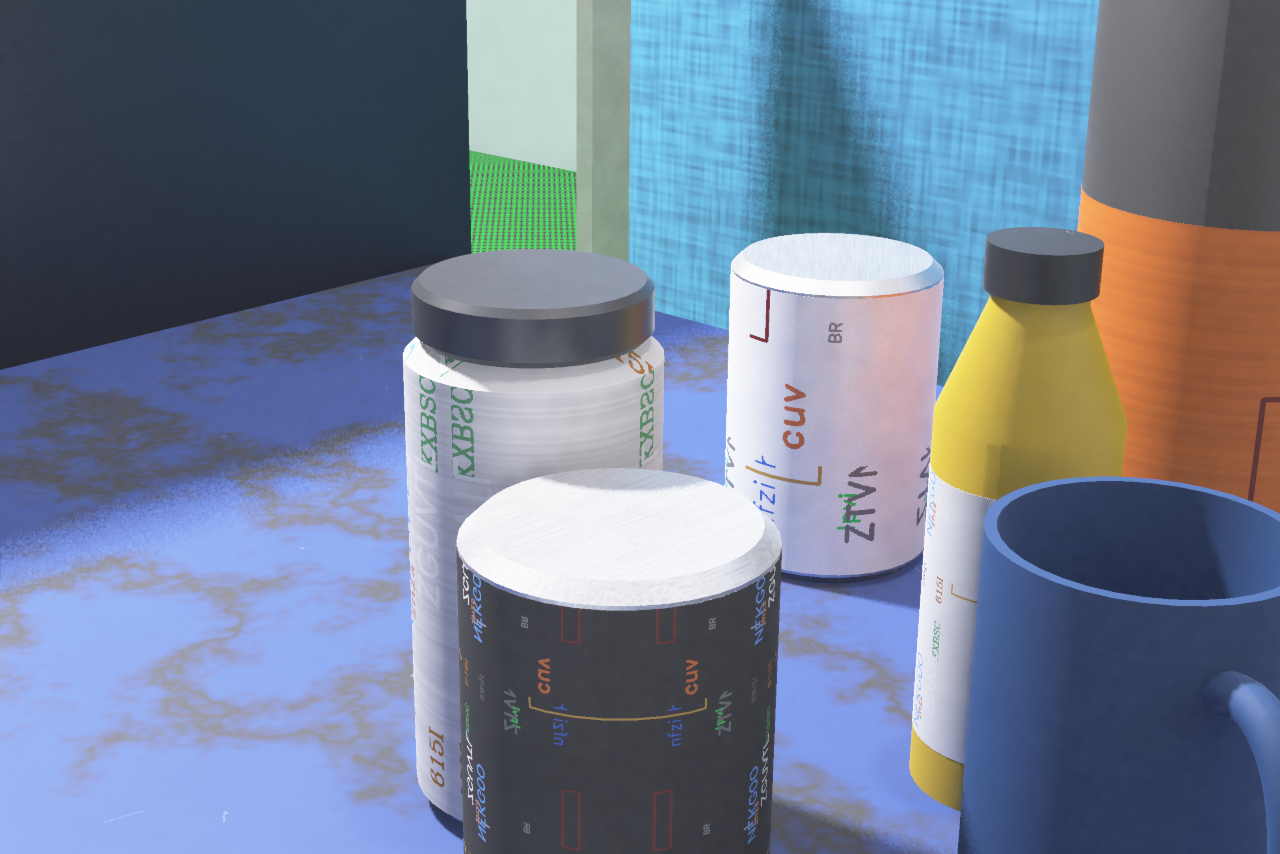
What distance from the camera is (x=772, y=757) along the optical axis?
438mm

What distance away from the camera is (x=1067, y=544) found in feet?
1.512

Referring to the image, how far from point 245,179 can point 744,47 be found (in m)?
0.322

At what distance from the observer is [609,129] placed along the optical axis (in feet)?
9.596

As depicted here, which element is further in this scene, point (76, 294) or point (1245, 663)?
point (76, 294)

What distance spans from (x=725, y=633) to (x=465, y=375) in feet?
0.326

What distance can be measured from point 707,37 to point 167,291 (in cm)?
37.7

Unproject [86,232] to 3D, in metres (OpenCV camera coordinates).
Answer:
(-0.263, -0.093, 0.887)

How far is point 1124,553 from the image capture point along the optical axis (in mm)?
463

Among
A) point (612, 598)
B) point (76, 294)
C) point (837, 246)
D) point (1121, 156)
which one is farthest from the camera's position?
point (76, 294)

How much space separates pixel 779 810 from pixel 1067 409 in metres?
0.137

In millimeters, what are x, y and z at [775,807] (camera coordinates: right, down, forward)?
(38, 105, 517)

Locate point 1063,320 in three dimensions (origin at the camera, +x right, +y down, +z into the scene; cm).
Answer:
(10.8, -2.7, 47.6)

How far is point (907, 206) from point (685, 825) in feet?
2.273

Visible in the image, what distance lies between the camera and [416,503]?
0.480 meters

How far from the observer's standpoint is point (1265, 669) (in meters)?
0.400

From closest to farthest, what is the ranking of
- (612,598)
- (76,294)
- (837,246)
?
(612,598) < (837,246) < (76,294)

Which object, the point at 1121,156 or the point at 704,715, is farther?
the point at 1121,156

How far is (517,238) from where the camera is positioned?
13.719 feet

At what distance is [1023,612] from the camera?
410 mm

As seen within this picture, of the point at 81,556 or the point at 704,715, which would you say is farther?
the point at 81,556

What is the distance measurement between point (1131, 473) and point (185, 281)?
550 millimetres

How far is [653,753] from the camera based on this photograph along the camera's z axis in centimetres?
40.4
